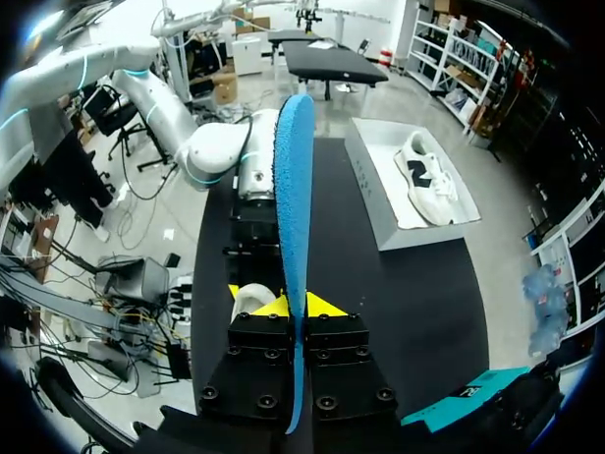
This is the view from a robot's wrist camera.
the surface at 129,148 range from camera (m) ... 1.78
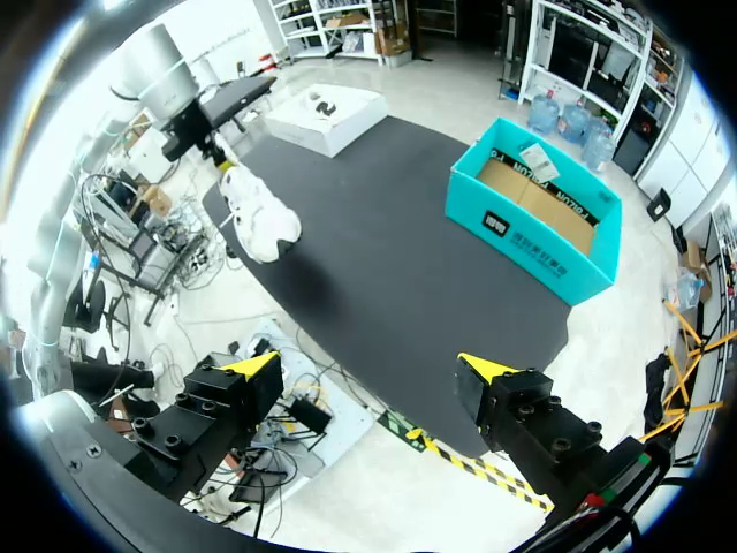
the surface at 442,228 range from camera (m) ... 0.55
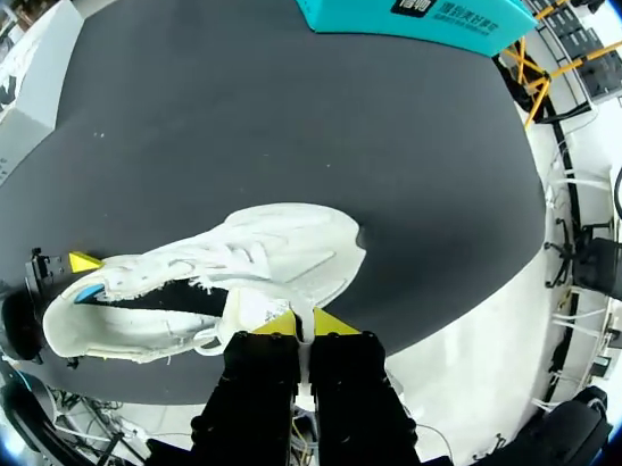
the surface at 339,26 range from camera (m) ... 0.22
